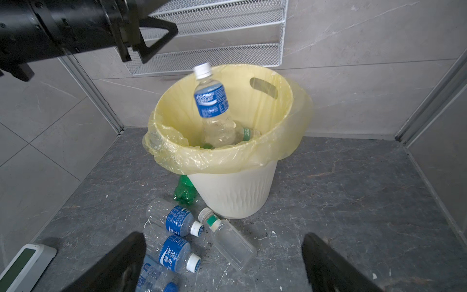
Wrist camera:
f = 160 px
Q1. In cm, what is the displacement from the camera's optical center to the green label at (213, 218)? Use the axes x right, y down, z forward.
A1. (-2.6, 17.5, 42.1)

